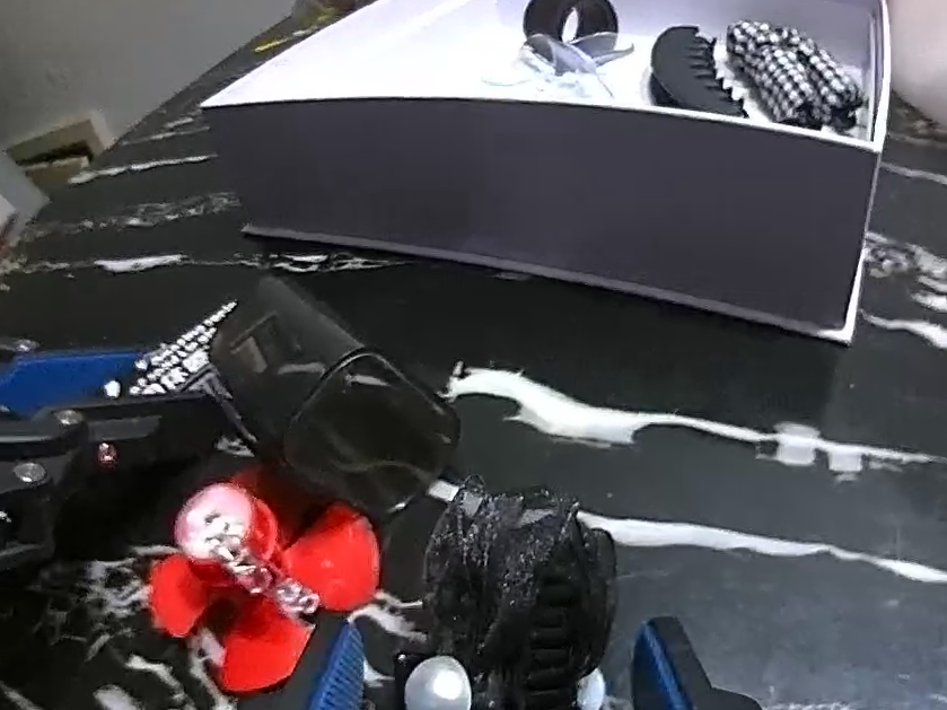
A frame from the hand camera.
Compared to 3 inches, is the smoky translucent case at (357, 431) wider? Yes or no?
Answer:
No.
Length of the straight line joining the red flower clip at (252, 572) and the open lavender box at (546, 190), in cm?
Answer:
12.6 centimeters.
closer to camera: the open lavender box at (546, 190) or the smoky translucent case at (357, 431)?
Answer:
The smoky translucent case.
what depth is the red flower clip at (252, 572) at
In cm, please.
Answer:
12.2 centimeters.
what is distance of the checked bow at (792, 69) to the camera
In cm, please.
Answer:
23.4 centimeters.
